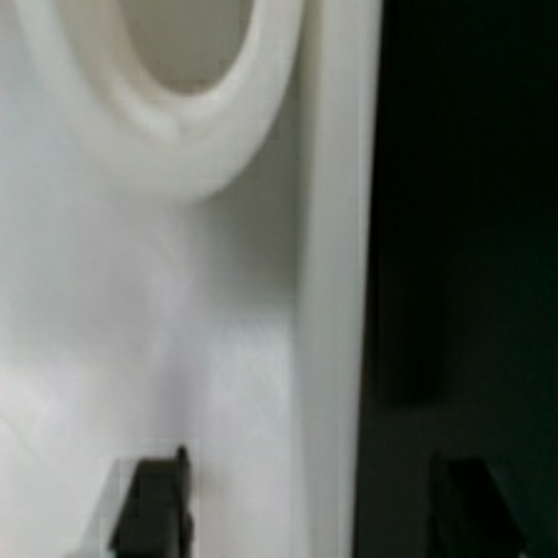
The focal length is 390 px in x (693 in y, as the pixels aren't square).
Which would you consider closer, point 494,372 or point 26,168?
point 26,168

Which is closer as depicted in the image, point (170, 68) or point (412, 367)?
point (170, 68)

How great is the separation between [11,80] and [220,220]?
3.9cm

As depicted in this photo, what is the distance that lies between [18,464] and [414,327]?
9.1 cm

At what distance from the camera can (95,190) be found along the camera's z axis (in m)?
0.07

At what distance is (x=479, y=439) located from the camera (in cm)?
9.8

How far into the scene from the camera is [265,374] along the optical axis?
0.09 m

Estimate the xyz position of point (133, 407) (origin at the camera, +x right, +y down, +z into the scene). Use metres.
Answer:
(-0.033, 0.016, 0.086)

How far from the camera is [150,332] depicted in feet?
0.27

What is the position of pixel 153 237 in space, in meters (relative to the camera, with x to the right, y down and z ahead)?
(-0.026, -0.004, 0.078)

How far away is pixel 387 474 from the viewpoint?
98 millimetres

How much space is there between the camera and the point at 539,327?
0.09 m

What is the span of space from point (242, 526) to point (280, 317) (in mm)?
33

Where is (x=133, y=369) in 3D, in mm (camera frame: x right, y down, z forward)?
(-32, 11, 84)

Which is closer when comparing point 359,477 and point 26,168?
point 26,168

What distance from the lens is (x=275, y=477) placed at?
0.09 meters

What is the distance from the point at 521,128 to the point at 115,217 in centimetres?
8.3

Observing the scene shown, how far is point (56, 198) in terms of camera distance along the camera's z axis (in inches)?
2.97

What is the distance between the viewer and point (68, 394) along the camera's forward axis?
8.5 centimetres

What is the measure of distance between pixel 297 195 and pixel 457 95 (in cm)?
3.4
